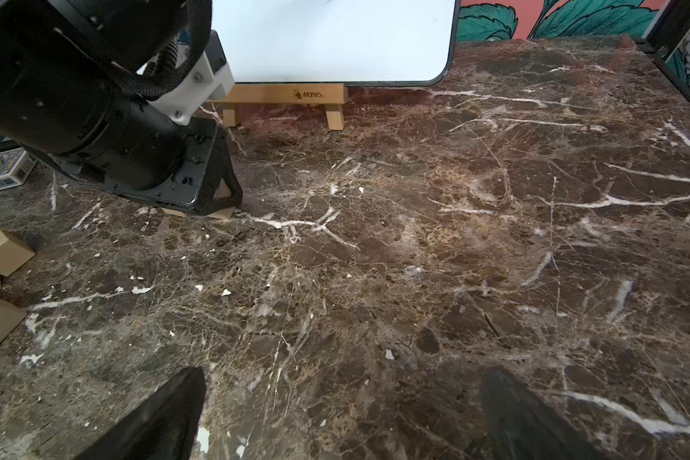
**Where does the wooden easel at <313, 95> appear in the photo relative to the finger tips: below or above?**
Above.

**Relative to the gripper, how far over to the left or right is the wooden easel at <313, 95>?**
36mm to the left.

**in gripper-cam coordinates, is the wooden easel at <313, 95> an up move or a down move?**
Up.

